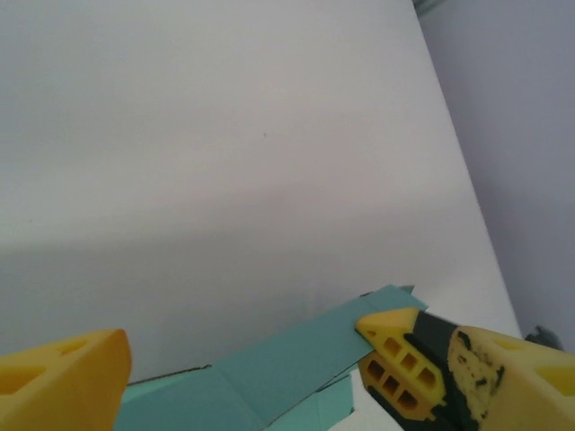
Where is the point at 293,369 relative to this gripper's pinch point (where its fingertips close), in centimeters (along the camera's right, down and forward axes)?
(0.3, 4.1, 7.9)

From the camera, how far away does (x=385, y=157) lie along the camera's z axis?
46.9 centimetres

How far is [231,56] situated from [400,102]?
0.30 meters

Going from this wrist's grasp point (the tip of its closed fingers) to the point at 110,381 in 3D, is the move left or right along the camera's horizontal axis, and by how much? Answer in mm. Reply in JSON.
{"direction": "left", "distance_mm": 45}

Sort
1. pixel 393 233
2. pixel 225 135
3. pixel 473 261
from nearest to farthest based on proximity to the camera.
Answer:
pixel 225 135, pixel 393 233, pixel 473 261

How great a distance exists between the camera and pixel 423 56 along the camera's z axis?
24.55 inches

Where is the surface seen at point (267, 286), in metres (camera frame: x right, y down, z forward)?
(-0.015, 0.061, 0.302)

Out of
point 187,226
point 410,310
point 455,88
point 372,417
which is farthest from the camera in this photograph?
point 455,88

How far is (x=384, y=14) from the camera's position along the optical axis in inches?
22.03

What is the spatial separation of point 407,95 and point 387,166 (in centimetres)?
15.9

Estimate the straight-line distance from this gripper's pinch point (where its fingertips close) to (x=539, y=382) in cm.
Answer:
5.4

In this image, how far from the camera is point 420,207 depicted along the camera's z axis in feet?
1.63

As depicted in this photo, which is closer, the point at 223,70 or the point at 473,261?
the point at 223,70

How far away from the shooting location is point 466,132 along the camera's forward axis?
657 millimetres

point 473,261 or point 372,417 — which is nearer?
point 372,417

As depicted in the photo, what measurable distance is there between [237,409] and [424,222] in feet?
1.39

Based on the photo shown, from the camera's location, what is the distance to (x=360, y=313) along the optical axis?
0.781ft

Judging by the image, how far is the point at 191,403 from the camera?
0.448ft

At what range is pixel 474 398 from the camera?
83 mm

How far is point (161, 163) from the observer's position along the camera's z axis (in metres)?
0.27

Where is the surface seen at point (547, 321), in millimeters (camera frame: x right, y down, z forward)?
(461, 185, 611)

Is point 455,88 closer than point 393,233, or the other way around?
point 393,233

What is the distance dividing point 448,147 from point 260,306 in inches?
18.70

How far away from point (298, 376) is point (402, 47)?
22.56 inches

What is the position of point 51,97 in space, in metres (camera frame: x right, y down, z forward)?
(-0.151, -0.077, 0.227)

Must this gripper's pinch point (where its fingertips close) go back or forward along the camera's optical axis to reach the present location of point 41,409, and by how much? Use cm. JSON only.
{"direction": "back", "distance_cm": 2.9}

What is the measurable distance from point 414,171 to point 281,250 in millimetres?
285
